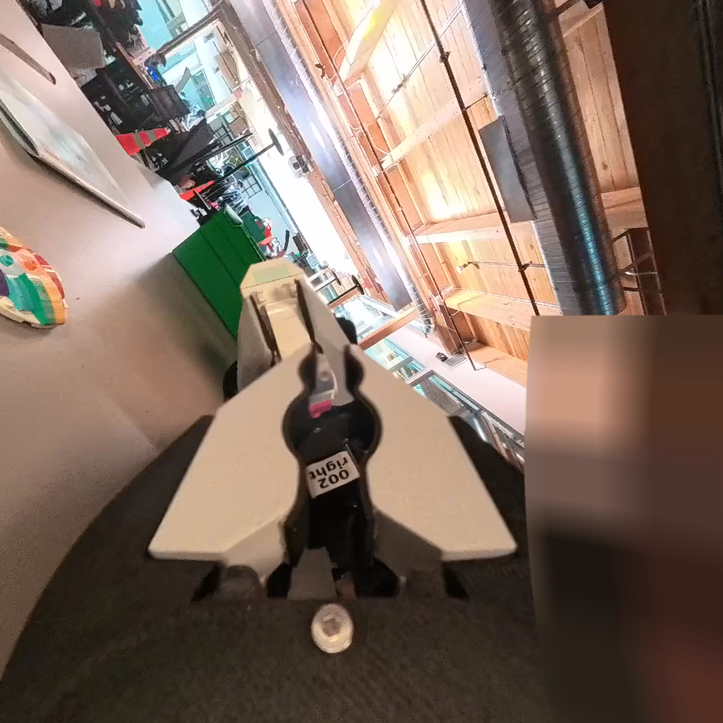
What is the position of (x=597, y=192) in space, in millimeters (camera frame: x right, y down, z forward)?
(1431, -1017, 2417)

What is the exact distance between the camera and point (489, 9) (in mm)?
2109

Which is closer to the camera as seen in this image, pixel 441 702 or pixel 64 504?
pixel 441 702

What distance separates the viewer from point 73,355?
18.3 centimetres

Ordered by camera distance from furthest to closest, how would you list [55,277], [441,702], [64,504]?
1. [55,277]
2. [64,504]
3. [441,702]

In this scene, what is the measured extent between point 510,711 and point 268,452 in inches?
2.33

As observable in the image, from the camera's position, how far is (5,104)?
268 mm

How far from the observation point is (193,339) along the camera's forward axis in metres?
0.37

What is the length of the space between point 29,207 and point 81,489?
0.21 metres

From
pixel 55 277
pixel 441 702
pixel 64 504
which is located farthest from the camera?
pixel 55 277

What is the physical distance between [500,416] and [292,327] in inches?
195.91

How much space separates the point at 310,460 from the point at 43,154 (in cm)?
32.0

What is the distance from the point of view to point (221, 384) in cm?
36.4

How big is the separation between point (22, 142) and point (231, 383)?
26.4 centimetres

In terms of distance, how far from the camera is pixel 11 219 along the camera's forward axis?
0.20 metres

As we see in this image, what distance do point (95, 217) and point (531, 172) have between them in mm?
2711

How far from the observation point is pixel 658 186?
7.242ft

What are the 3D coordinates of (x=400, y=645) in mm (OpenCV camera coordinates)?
(5, 39, 46)

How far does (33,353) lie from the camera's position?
15.8 cm

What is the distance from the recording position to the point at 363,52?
4712 millimetres

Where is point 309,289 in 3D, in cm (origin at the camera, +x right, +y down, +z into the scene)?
(-2.5, -3.2, 16.7)
